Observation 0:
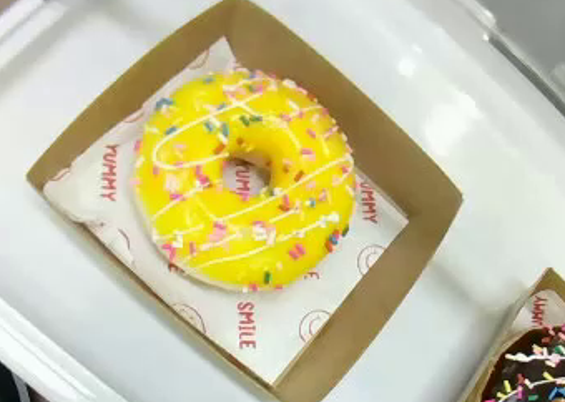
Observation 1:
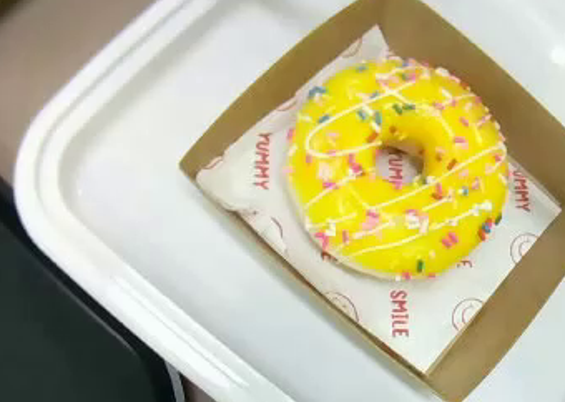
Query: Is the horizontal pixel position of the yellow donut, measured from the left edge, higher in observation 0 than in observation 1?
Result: no
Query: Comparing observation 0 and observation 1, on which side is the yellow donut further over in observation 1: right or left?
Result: right
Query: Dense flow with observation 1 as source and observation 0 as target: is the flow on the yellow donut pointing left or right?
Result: left
